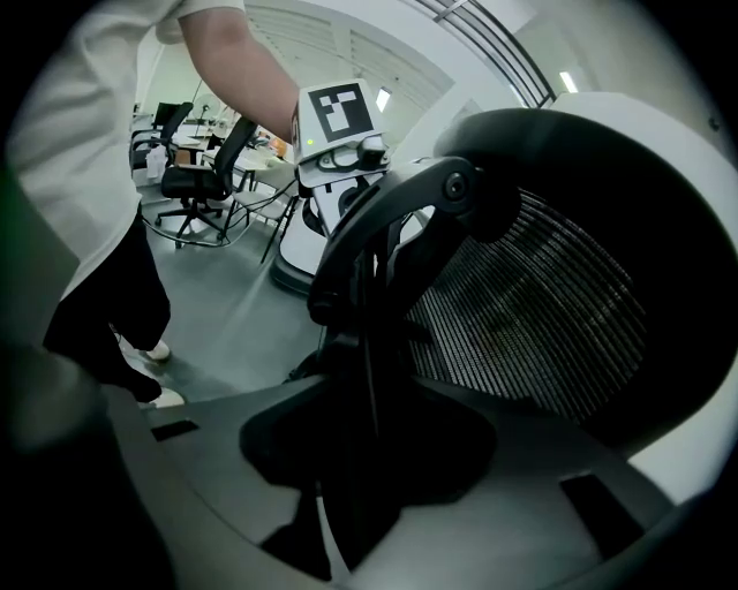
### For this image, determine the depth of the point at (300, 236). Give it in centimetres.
Maybe 113.6 centimetres.

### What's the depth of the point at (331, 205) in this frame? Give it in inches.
About 6.8 inches.

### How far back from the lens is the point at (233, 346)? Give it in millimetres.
Looks like 825 millimetres.

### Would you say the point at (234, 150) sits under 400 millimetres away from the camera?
no

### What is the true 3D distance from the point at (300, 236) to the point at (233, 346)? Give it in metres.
~0.818 metres

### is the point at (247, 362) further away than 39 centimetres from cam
yes

